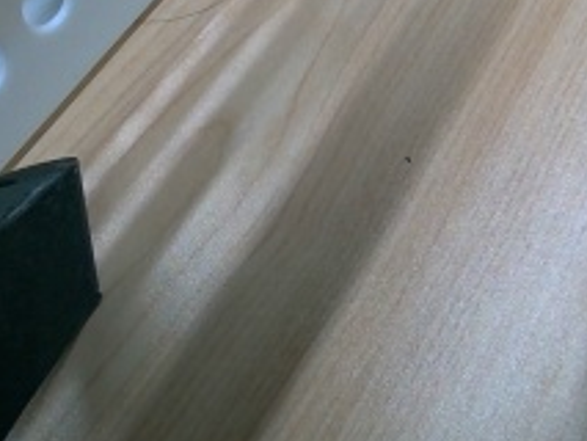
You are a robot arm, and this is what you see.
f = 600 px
[request] Report the depth value at the spot at <365, 323>.
[reply] It's roughly 99 mm from the lens.
[request] Say the depth of the spot at <417, 166>.
[reply] Roughly 108 mm.
[request] If you measured straight from the spot at <447, 136> to the spot at <417, 166> with a ruler, what would you get?
[reply] Looks like 9 mm.
[request] Need depth of the spot at <420, 378> from the camera.
[reply] Close to 96 mm.
[request] Checking: how far is the spot at <516, 172> from my camera right now?
[reply] About 106 mm from the camera.
[request] How far from the camera would you say the spot at <486, 50> is?
[reply] About 115 mm.
[request] Estimate the real-world distance between the spot at <420, 378> and the spot at <486, 50>.
[reply] roughly 65 mm
[request] Measure how far the spot at <365, 323> and the spot at <516, 172> are from each other.
[reply] Just about 39 mm.
